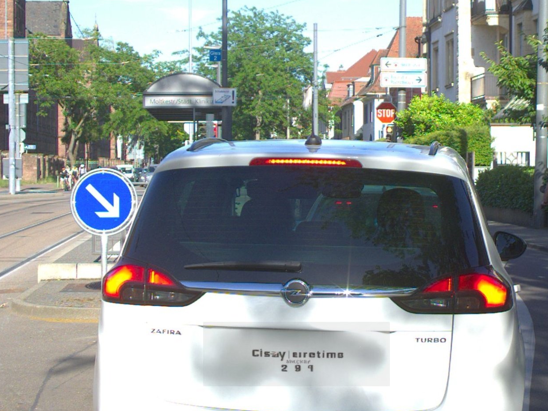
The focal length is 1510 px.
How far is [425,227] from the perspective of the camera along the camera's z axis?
233 inches

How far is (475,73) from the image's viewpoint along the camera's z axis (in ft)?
219

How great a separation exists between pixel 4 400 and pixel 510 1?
191ft

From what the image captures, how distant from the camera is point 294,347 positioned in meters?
5.86

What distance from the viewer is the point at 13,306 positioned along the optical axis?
617 inches

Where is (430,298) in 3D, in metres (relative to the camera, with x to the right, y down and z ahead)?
(0.60, 0.35, 5.79)

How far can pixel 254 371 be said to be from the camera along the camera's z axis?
5982 mm

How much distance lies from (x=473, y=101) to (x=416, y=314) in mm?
54299

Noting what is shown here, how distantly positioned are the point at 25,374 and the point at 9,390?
849 millimetres

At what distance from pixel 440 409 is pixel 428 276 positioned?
521 millimetres

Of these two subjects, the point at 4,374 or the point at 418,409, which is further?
the point at 4,374

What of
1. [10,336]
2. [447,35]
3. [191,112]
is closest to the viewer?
[10,336]

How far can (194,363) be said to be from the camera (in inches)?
233

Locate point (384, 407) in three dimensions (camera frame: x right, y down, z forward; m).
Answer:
(0.43, 0.77, 5.81)

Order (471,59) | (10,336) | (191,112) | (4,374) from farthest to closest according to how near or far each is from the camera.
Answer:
(471,59), (191,112), (10,336), (4,374)

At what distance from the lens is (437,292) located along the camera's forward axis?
5822mm

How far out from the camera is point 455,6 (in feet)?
233

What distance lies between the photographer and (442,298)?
19.1ft

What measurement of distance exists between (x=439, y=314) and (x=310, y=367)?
56 cm

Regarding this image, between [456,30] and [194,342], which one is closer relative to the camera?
[194,342]

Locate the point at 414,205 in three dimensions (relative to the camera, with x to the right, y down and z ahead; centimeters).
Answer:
(55, 0, 592)

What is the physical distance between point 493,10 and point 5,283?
47786 mm
